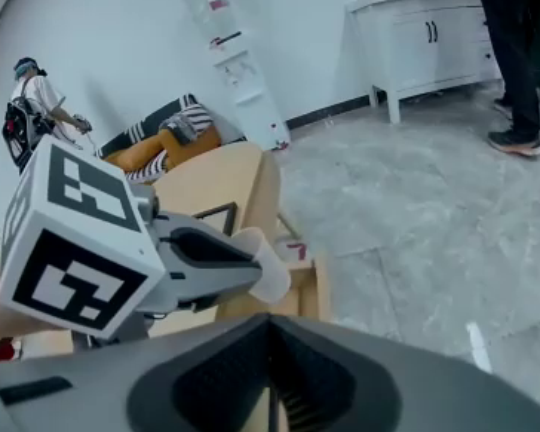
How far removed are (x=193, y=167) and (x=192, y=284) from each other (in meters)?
0.631

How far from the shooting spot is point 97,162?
12.0 cm

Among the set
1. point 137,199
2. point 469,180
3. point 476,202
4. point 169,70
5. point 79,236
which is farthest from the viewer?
point 169,70

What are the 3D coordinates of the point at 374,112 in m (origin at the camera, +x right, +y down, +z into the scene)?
(0.771, -0.767, 1.470)

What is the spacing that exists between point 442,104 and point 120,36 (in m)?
2.453

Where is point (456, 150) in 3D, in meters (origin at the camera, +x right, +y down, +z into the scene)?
(0.900, -0.312, 0.870)

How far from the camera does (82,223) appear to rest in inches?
3.12

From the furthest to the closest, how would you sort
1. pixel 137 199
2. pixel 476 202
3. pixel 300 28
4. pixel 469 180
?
pixel 300 28
pixel 469 180
pixel 476 202
pixel 137 199

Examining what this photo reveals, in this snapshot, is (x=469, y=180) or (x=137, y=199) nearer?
(x=137, y=199)

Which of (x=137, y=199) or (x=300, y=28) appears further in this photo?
(x=300, y=28)

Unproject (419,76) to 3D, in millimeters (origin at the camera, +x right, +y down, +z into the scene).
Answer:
(876, -820, 1038)

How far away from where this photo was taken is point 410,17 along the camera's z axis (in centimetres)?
83.1

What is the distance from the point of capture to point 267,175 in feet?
1.850

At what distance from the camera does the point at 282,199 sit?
1.141 meters

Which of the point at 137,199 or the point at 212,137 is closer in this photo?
the point at 137,199

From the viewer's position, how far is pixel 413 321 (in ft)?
1.703

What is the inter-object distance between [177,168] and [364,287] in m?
0.756

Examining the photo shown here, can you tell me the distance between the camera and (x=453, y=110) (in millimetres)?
1100

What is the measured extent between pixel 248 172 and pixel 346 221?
51.1 centimetres

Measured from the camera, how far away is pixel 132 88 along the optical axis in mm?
1585

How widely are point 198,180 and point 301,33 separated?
55.70 inches

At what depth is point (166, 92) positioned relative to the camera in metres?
1.617

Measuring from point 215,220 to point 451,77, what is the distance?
158.2cm
